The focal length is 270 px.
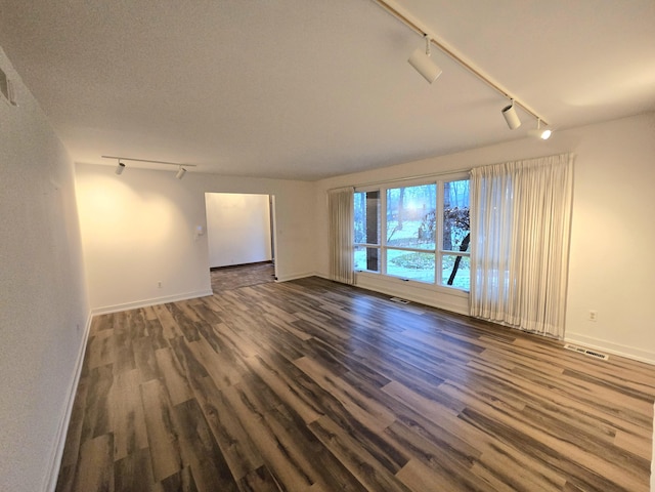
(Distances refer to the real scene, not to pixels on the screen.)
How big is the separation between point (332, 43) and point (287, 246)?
539 centimetres

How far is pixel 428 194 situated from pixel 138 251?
5.19m

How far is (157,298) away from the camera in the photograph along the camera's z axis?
16.2 feet

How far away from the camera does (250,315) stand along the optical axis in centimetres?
428

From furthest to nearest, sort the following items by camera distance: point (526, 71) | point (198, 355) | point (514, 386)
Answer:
point (198, 355) → point (514, 386) → point (526, 71)

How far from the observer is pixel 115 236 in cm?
451

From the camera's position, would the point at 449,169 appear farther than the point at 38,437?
Yes

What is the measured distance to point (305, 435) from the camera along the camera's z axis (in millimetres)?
1878

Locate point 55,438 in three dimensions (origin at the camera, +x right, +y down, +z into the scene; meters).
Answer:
(-1.76, 1.24, 1.72)

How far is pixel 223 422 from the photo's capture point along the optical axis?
2008mm

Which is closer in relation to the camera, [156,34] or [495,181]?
[156,34]

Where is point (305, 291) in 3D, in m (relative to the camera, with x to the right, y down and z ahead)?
(-0.46, 0.95, 5.57)

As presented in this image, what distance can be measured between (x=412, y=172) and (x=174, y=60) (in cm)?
389

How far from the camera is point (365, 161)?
4.52m

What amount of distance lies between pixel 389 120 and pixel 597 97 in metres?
1.67

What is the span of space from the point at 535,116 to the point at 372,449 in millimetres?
3209

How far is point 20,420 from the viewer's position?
124 centimetres

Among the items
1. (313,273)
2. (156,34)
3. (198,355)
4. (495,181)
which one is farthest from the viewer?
(313,273)

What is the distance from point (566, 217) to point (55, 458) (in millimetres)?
4956

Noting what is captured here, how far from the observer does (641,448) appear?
68.1 inches

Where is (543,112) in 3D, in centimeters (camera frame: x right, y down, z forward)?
(203, -125, 250)

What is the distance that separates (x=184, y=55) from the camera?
1.51 metres

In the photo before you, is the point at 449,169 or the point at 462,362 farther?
the point at 449,169
